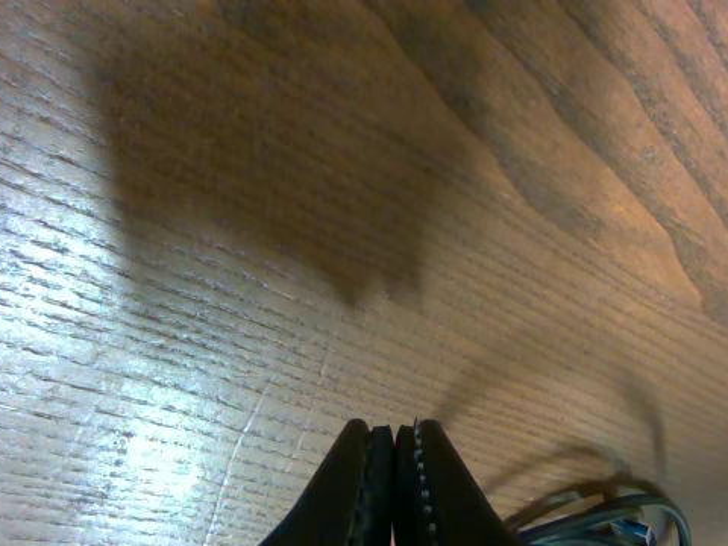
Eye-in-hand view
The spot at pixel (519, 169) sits 5 in from the camera.
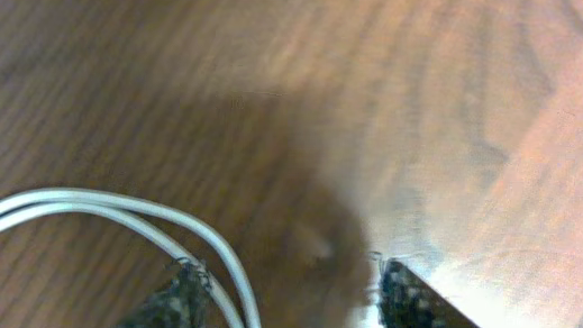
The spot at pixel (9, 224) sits 4 in from the camera.
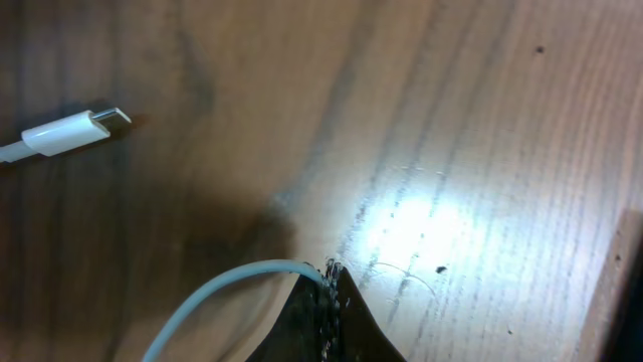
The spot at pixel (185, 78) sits 4 in from the camera.
